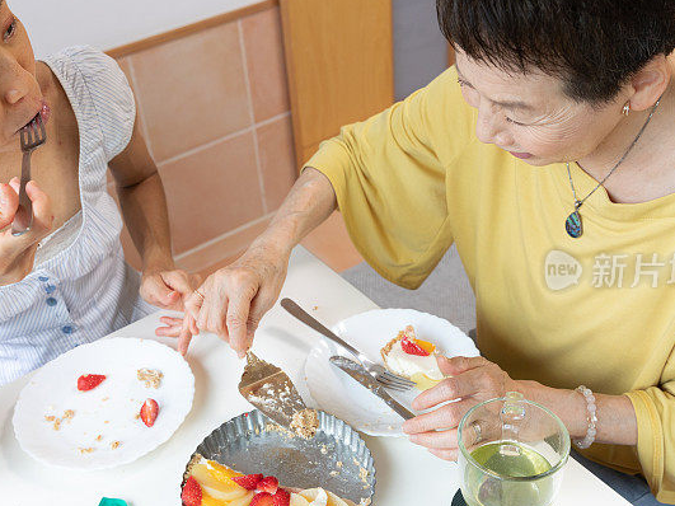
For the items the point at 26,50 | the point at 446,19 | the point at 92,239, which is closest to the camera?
the point at 446,19

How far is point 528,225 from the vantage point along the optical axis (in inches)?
47.1

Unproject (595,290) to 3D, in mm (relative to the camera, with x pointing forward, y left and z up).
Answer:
(1141, -374, -55)

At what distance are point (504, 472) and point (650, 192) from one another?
0.44 meters

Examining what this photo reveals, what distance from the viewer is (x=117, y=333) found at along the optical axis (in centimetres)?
125

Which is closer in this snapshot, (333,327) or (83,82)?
(333,327)

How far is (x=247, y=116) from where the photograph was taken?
2.57 m

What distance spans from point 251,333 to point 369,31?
71.1 inches

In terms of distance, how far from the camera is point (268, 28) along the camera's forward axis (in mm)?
2474

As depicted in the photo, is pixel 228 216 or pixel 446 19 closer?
pixel 446 19

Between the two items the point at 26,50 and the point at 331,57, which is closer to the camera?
the point at 26,50

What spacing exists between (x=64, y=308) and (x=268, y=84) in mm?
1367

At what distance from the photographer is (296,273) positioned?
132 cm

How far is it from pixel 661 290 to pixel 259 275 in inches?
22.3

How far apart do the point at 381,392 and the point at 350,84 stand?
6.11 ft

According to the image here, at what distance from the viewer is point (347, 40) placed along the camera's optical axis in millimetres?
2661

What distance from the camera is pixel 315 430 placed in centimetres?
102

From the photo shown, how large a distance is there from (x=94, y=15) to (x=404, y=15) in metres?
1.18

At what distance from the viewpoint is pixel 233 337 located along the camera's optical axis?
1118mm

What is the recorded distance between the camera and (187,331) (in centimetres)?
117

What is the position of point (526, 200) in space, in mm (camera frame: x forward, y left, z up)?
(1194, -287, 80)

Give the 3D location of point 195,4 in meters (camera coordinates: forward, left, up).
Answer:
(2.28, 0.41, 0.72)

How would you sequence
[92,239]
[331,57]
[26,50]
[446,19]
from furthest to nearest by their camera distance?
[331,57] → [92,239] → [26,50] → [446,19]
